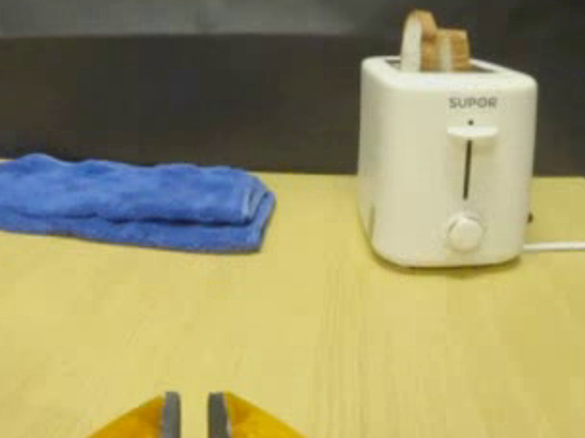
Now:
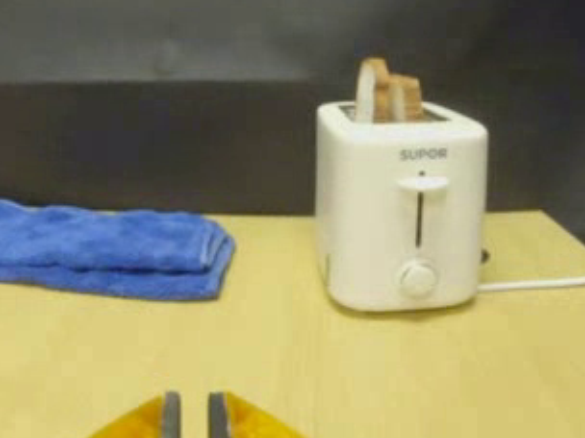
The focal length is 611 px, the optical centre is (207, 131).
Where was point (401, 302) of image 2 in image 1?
[446, 257]
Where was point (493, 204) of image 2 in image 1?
[539, 162]
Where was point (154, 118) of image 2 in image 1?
[196, 73]
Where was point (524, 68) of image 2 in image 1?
[568, 31]
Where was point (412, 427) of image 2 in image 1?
[458, 382]
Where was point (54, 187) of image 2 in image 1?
[93, 139]
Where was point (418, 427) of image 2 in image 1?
[464, 382]
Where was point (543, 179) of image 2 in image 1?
out of view
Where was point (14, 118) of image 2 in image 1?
[54, 73]
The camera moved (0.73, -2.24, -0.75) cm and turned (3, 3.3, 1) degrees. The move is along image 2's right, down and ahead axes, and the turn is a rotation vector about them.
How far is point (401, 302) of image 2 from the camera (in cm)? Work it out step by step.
In image 1: (446, 257)
Lens distortion: too large to triangulate
Depth ~ 44.4 cm
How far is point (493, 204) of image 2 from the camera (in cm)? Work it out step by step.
In image 1: (539, 162)
Lens distortion: too large to triangulate
Depth ~ 67.1 cm
